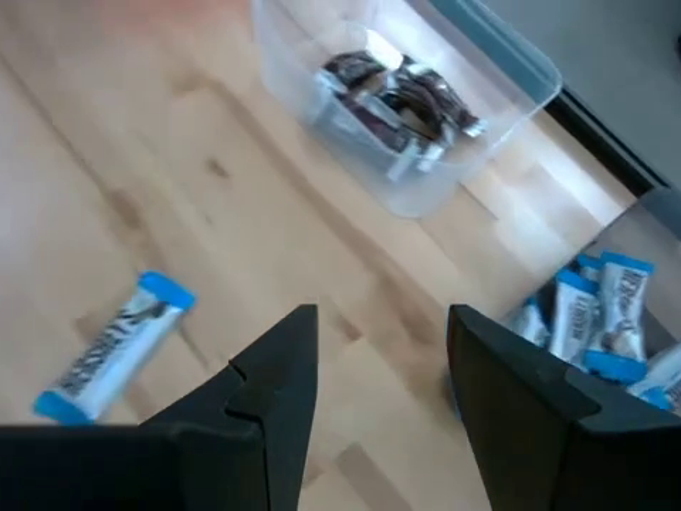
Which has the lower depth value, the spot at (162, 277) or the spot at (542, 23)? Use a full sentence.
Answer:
Between the spot at (162, 277) and the spot at (542, 23), the one closer to the camera is the spot at (162, 277).
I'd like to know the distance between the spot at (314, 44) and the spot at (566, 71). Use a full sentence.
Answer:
As the crow flies, the spot at (314, 44) to the spot at (566, 71) is 1693 mm.
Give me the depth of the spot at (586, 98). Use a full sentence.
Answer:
The z-distance from the camera to the spot at (586, 98) is 1690 mm.
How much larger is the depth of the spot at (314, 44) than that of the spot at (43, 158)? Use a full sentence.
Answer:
Depth-wise, the spot at (314, 44) exceeds the spot at (43, 158) by 85 mm.
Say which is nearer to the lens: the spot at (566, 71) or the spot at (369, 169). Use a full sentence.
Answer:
For the spot at (566, 71) versus the spot at (369, 169), closer to the camera is the spot at (369, 169).
